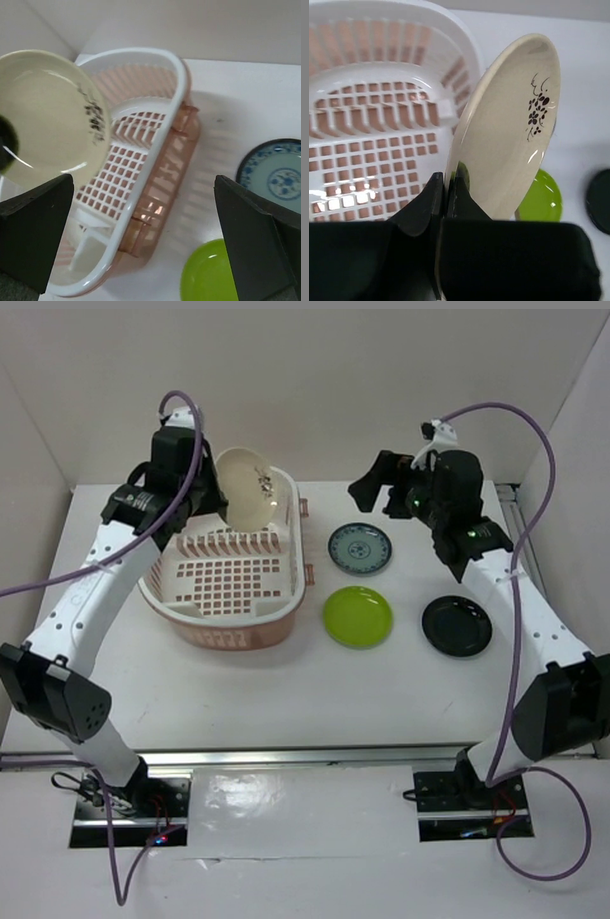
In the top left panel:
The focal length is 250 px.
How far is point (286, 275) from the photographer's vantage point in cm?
6.9

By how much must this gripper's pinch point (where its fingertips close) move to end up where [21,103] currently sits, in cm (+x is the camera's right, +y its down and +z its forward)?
(-13.2, -6.8, 11.1)

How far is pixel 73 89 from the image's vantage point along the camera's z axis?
24.6 centimetres

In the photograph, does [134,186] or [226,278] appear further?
[226,278]

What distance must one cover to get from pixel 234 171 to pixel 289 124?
0.12 metres

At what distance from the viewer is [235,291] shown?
361 millimetres

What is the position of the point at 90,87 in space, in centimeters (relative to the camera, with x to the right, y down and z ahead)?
(-5.7, -6.0, 23.6)

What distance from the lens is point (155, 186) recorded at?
374 millimetres

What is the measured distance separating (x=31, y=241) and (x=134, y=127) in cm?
43.5

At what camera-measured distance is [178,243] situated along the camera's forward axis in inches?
17.07

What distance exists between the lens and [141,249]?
409 mm

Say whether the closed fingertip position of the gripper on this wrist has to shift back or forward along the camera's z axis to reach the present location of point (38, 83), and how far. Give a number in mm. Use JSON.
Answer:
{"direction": "forward", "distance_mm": 101}

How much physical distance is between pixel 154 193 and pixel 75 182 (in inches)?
5.56

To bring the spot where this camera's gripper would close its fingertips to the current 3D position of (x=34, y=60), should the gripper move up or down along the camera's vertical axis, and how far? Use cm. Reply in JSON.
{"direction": "up", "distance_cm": 10.5}

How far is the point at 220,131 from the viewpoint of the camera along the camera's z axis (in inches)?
18.99

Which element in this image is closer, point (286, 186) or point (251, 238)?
point (251, 238)

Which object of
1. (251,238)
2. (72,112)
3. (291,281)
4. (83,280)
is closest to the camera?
(291,281)

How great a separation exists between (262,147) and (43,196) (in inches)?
15.51

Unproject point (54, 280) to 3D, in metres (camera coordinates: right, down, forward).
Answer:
(-0.131, 0.177, 0.335)

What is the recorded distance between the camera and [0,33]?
67.3cm

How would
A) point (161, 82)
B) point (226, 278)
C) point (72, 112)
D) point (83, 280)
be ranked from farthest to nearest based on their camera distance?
point (161, 82), point (226, 278), point (83, 280), point (72, 112)

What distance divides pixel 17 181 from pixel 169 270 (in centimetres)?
29.0

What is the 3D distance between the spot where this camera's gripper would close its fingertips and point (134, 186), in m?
0.18

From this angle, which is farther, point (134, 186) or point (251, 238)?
point (134, 186)

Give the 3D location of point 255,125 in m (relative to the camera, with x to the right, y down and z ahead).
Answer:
(0.195, -0.046, 0.454)

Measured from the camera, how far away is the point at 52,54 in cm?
22.8

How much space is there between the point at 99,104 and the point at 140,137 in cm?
28.0
